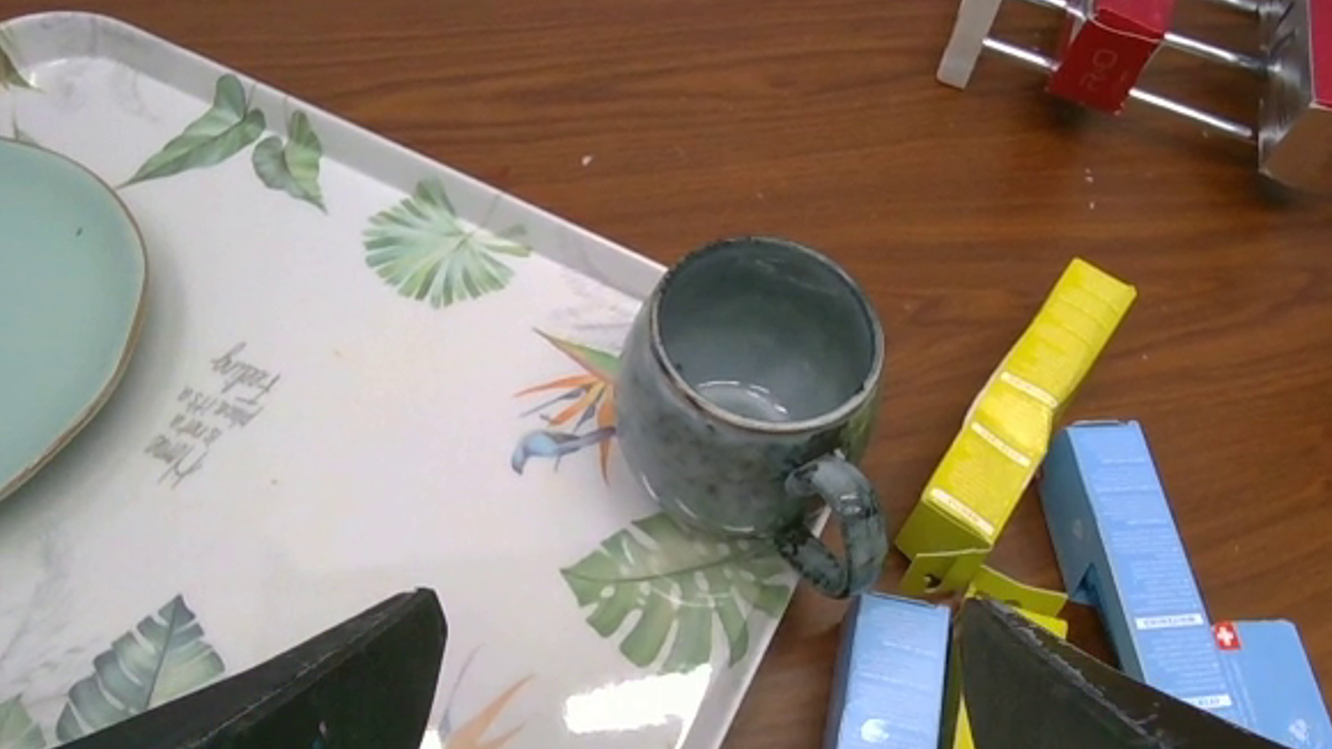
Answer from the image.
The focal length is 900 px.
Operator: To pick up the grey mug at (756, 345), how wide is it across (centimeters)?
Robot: 8.8 cm
